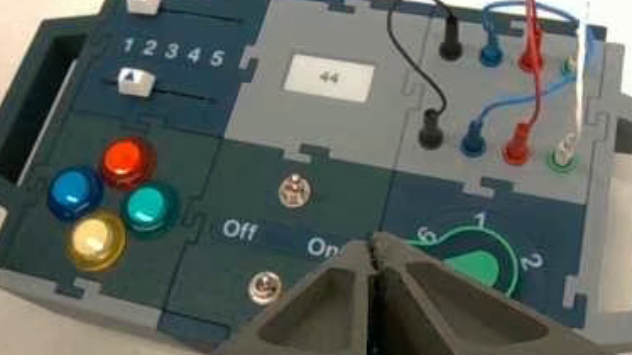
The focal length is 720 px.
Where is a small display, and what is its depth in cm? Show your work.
Location: (333, 78)
Opposite edges: (288, 71), (370, 85)
Span in pixels = sqrt((370 - 288)**2 + (85 - 71)**2) = 83 px
Physical span ~ 4.8 cm
Depth = focal length * physical span / span in pixels = 720 * 4.8 / 83 = 41.6 cm
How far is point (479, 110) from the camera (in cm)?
39.1
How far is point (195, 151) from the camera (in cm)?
40.5
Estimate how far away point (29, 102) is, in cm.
43.9
